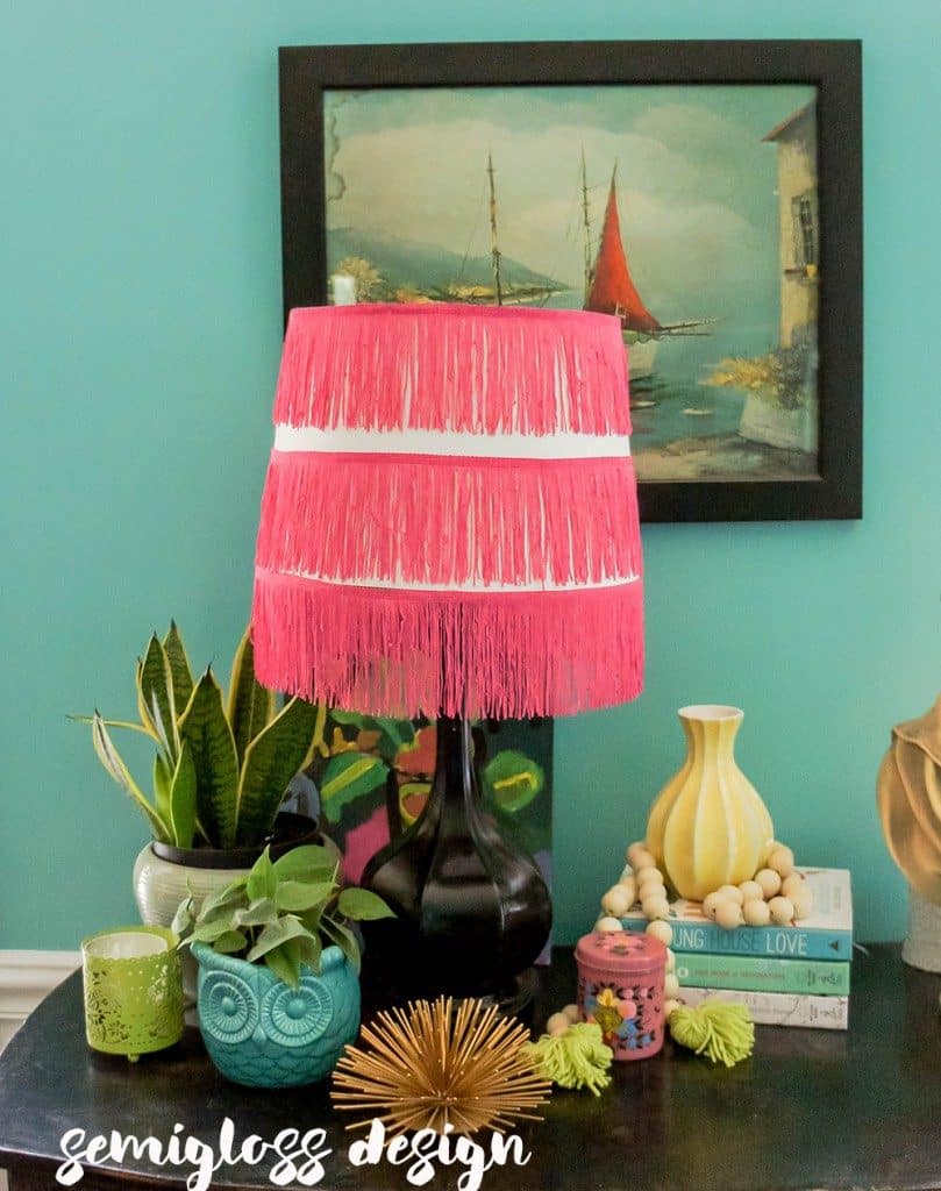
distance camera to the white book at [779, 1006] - 1.8 m
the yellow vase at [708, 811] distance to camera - 1.8 m
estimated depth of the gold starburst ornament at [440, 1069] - 1.6 m
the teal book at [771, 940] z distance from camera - 1.8 m
